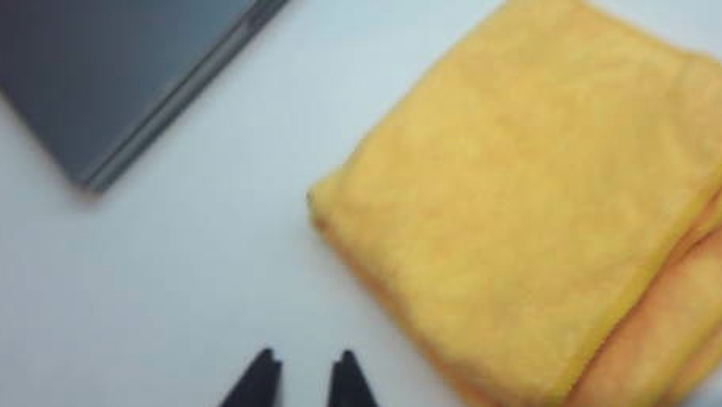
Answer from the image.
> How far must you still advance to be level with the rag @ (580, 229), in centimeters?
13.5
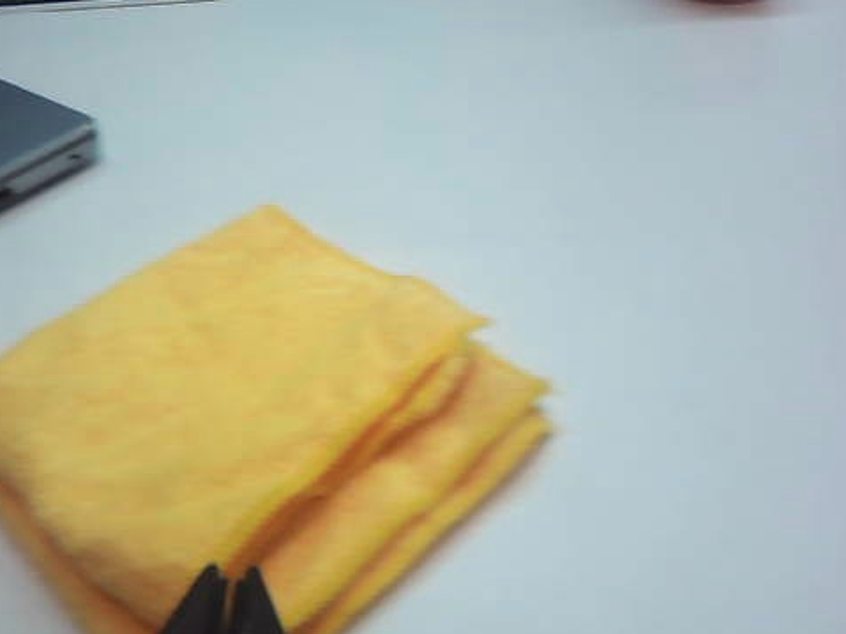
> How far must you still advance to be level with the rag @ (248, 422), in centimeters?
12.4
